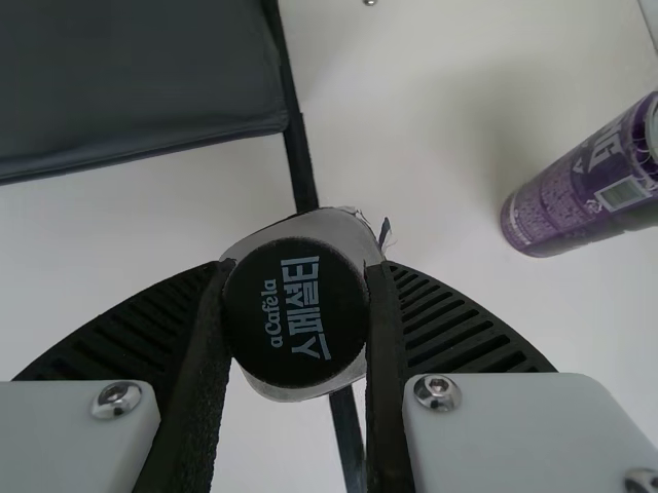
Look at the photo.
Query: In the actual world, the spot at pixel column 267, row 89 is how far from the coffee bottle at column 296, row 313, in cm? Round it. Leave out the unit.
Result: 23
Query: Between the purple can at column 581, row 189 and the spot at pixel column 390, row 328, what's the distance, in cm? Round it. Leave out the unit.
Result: 18
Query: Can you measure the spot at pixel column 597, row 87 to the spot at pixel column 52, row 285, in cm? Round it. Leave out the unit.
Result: 47
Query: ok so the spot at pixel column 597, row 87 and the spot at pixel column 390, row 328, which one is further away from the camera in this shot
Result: spot at pixel column 597, row 87
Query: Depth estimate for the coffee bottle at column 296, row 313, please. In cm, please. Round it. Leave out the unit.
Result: 10
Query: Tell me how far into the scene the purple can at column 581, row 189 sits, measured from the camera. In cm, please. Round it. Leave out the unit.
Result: 21
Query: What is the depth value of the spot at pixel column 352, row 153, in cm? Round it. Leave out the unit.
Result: 33
